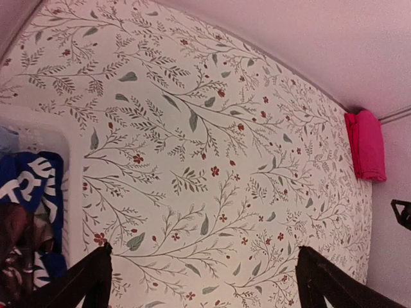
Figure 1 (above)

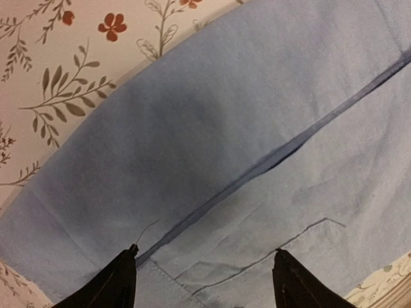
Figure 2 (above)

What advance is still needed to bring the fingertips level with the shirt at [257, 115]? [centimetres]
Along the tool axis, the shirt at [257, 115] sits beyond the tool tip by 5.2 cm.
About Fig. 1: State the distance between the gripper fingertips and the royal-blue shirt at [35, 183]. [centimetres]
The distance from the fingertips to the royal-blue shirt at [35, 183] is 17.5 cm.
